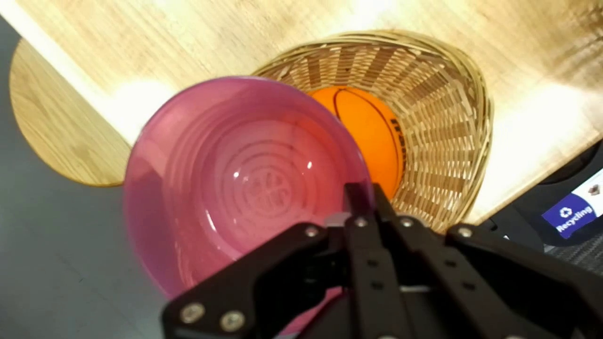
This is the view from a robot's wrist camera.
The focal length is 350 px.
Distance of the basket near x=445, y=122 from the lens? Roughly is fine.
Maybe 9 in.
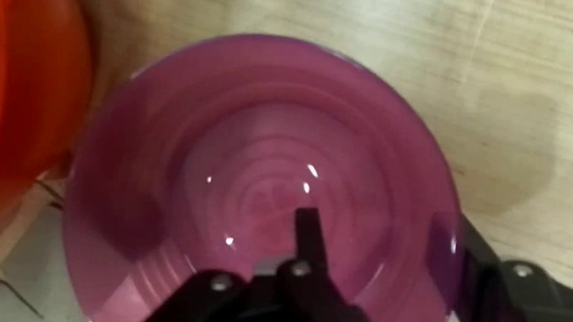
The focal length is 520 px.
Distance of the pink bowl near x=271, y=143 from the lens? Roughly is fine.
Maybe 7 in.
